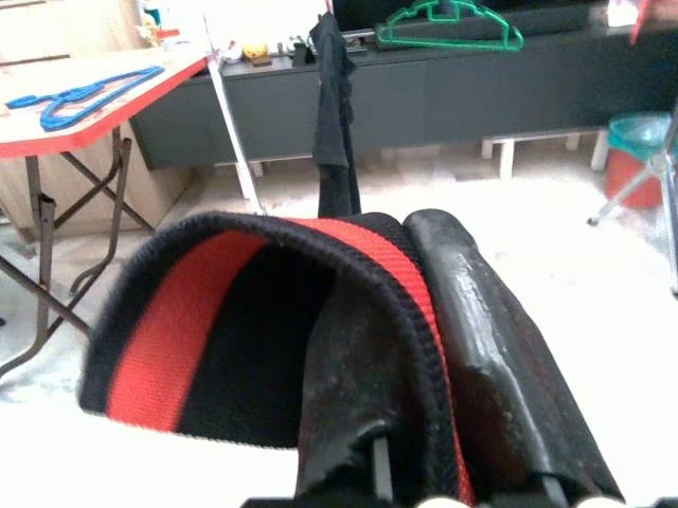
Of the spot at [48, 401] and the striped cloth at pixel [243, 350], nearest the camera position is the striped cloth at pixel [243, 350].
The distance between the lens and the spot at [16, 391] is 43.7 in.
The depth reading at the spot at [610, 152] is 59.7 in.
